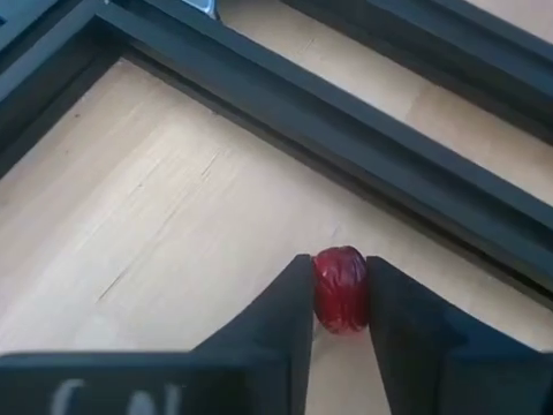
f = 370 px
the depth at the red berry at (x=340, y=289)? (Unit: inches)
The depth is 3.7 in.
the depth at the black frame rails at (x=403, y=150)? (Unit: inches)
The depth is 4.5 in.
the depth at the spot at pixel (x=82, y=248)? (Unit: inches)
The depth is 5.3 in.
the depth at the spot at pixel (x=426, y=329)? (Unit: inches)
The depth is 2.3 in.
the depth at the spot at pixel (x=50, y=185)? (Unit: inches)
The depth is 5.7 in.
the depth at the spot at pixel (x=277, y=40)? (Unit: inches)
The depth is 6.2 in.
